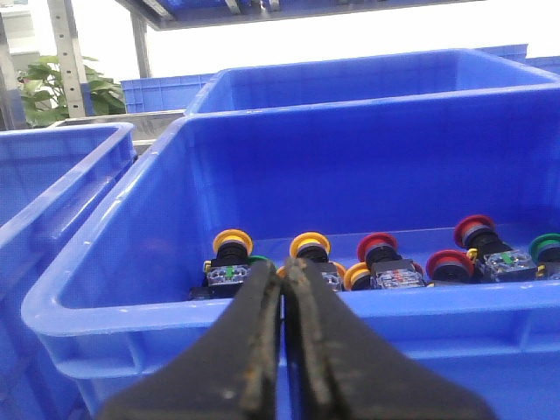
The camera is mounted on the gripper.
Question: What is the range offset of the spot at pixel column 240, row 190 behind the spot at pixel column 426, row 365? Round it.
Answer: ~31 cm

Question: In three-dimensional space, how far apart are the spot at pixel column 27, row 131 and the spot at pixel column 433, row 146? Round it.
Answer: ~44 cm

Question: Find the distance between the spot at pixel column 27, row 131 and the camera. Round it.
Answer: ~47 cm

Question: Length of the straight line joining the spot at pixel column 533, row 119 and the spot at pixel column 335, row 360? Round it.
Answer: ~48 cm

